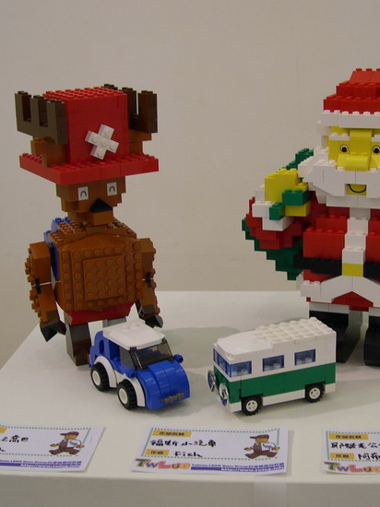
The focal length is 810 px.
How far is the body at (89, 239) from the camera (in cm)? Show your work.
Edges: (67, 89), (85, 364)
True size: about 21.9 cm
Apparent size = sqrt((85 - 67)^2 + (364 - 89)^2) = 276 px
Distance = focal length * true size / apparent size = 810 * 21.9 / 276 = 64.3 cm
